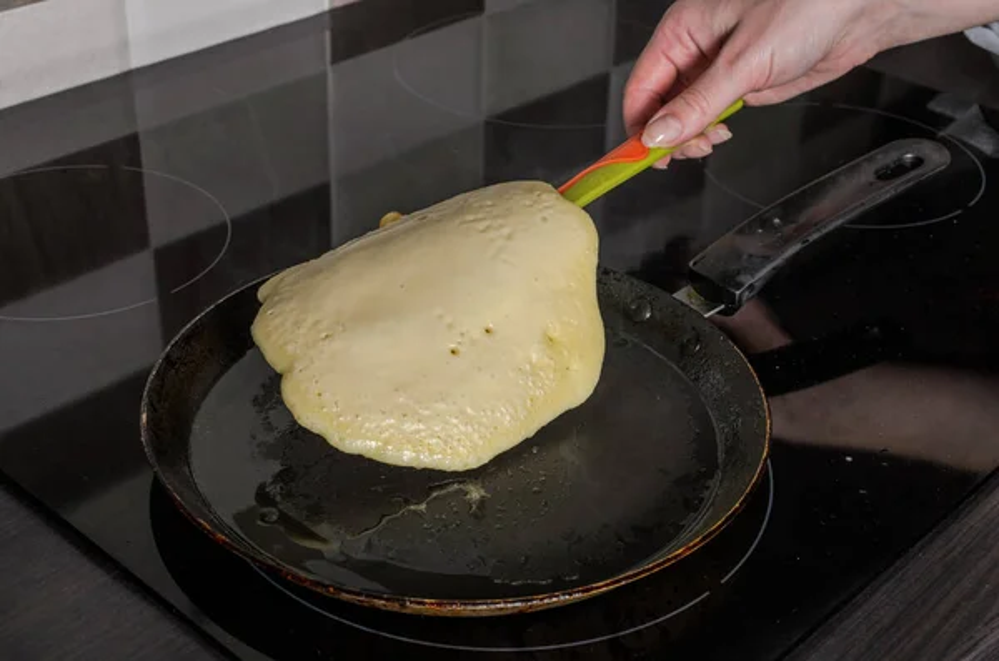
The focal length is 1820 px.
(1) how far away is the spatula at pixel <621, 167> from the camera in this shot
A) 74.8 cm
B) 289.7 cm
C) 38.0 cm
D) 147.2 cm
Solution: A)
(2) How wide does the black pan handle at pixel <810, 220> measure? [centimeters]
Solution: 2.2 cm.
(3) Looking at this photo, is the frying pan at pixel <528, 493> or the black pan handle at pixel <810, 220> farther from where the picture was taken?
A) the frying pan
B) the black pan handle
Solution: B)
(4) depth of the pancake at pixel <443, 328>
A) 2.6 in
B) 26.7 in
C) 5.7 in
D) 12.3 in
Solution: B)
